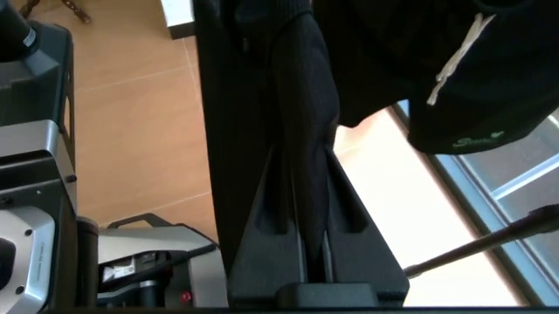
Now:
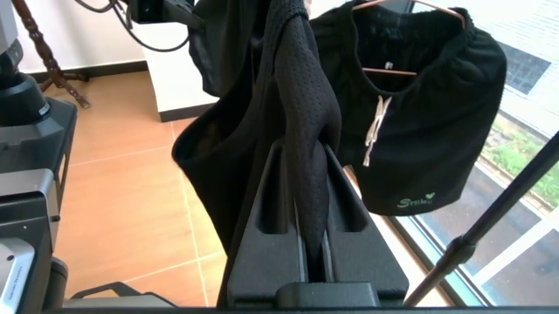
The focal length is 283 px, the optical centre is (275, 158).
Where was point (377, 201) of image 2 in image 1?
[430, 141]
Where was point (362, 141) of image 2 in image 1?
[432, 75]
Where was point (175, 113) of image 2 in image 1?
[187, 28]
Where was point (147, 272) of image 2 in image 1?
[175, 201]
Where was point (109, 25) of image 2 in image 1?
out of view
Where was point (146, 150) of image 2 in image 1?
[159, 72]
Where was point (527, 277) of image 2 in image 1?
out of view
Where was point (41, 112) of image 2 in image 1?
[26, 42]
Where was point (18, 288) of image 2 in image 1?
[46, 265]
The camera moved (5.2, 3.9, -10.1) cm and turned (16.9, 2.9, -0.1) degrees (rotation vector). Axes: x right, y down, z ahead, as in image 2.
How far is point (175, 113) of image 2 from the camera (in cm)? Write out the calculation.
Same point in image 1: (187, 28)
Lens distortion: small
With the camera's turn undone = (187, 28) rotated by (-16.9, -2.9, 0.1) degrees = (179, 118)
Parallax in y = 118 - 113 = 5 px, too small to triangulate
Depth by eye ≈ 190.4 cm
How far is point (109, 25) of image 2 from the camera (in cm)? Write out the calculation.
Same point in image 1: out of view, so can't triangulate
Depth by eye ≈ 207.9 cm
